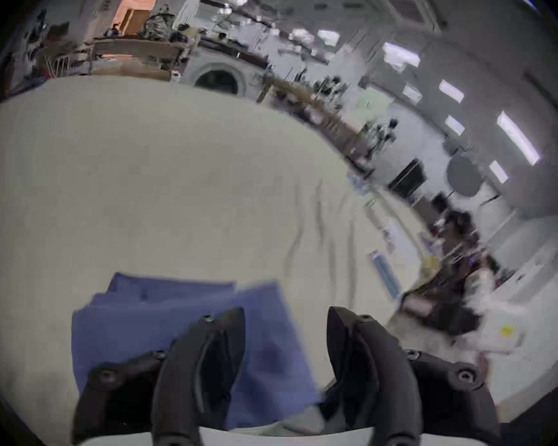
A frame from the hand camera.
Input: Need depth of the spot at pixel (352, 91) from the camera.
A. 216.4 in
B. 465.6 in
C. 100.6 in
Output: A
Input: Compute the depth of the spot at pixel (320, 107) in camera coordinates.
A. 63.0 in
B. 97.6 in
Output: A
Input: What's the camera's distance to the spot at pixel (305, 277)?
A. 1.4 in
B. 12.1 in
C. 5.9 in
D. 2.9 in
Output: B
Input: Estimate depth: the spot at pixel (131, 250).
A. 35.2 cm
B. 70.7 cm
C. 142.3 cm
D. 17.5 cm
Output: D
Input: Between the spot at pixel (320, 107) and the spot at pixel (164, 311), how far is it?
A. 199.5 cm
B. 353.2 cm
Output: A
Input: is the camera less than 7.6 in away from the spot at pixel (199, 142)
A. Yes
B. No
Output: B
